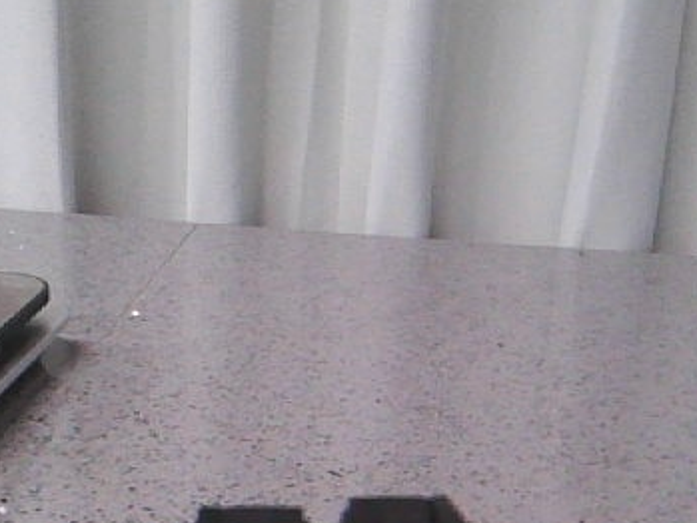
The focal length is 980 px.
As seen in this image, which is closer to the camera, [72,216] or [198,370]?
[198,370]

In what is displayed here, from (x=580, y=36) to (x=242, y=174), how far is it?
0.857 feet

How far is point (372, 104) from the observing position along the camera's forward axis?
728 millimetres

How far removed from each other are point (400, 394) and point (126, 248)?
0.905 ft

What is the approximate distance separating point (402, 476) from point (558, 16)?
1.420ft

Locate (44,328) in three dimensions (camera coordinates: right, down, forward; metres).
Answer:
(-0.138, 0.030, 0.440)

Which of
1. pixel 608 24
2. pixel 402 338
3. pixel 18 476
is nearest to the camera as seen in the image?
pixel 18 476

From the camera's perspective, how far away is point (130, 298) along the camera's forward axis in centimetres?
56.2

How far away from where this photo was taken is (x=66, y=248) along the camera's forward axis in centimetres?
65.1

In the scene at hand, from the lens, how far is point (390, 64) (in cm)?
71.1

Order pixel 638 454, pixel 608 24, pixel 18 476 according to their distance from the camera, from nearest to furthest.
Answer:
pixel 18 476 → pixel 638 454 → pixel 608 24

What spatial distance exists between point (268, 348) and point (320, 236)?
0.760 feet

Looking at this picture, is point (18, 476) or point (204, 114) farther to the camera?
point (204, 114)

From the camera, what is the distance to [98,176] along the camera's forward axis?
75.7cm

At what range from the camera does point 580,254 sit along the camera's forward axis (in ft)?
2.370

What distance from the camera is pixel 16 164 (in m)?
0.751

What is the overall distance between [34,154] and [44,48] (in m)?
0.078

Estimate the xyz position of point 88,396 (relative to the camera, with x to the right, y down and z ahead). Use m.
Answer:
(-0.115, 0.060, 0.430)

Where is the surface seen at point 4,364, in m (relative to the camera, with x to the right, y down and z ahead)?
(-0.141, 0.042, 0.396)

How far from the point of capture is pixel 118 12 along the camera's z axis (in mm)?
727

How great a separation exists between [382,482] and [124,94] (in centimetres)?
46.1

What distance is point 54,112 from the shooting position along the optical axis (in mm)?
723

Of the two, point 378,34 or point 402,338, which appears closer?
point 402,338
